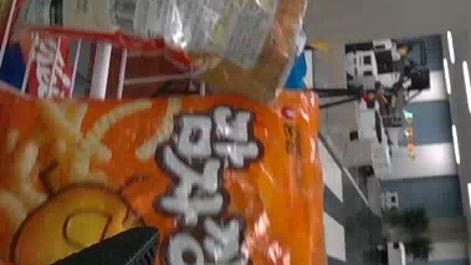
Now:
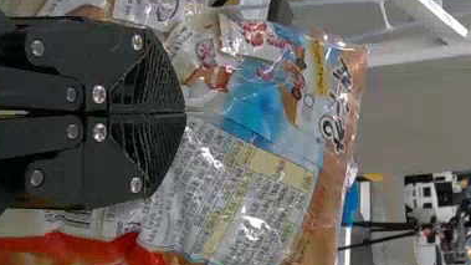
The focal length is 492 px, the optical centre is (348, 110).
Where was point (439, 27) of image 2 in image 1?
out of view
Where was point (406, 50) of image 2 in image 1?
out of view
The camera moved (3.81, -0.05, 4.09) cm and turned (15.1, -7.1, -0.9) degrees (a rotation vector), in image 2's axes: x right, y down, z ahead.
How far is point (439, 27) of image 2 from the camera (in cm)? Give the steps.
In image 1: out of view, so can't triangulate
Estimated depth ≈ 40.4 cm
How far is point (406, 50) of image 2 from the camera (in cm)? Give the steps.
In image 1: out of view, so can't triangulate
Estimated depth ≈ 42.6 cm
